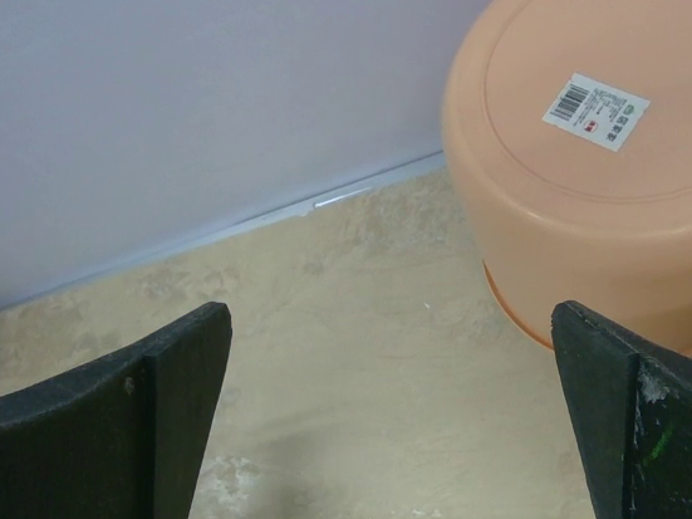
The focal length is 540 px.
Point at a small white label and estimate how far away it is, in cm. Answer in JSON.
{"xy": [594, 111], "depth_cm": 27.3}
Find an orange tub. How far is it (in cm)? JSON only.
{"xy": [653, 88], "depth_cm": 26.7}
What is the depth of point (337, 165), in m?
0.589
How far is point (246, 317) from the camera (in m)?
0.595
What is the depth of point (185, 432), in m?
0.116
